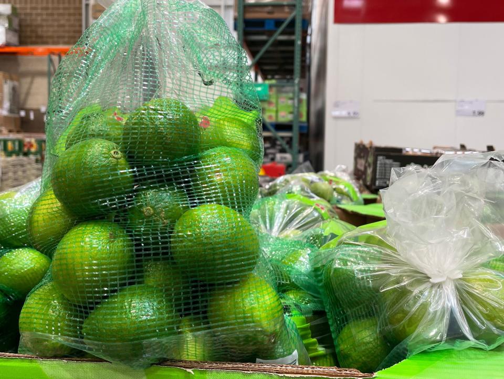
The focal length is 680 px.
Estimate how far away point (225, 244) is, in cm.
49.4
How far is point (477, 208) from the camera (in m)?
0.53
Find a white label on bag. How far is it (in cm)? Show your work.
Location: (281, 360)
Endpoints: (255, 362), (298, 357)
Apparent size = sqrt((298 - 255)^2 + (362 - 357)^2) = 43 px
True size ≈ 3.2 cm
Distance from the camera = focal length * true size / apparent size = 680 * 3.2 / 43 = 50.6 cm
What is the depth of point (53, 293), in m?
0.51
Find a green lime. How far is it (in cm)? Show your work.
Location: (133, 325)
Endpoints: (83, 335), (178, 317)
Apparent size = sqrt((178 - 83)^2 + (335 - 317)^2) = 97 px
True size ≈ 6.8 cm
Distance from the camera = focal length * true size / apparent size = 680 * 6.8 / 97 = 47.7 cm
